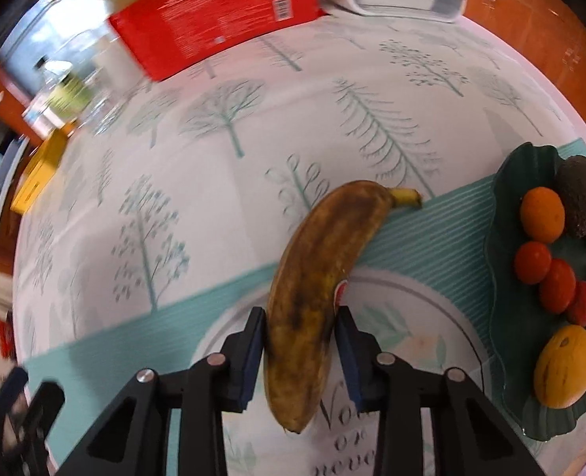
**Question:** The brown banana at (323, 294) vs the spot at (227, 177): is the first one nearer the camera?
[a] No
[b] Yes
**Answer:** [b]

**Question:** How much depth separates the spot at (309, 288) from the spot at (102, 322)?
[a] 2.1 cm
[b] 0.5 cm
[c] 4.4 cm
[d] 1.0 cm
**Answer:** [c]

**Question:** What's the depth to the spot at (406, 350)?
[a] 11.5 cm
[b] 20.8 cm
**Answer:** [a]

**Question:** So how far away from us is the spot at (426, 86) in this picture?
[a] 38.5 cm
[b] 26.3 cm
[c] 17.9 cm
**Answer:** [c]

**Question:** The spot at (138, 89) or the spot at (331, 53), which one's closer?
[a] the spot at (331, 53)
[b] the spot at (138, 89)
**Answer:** [a]

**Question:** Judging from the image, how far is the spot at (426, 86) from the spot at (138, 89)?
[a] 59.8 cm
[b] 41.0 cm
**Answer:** [b]

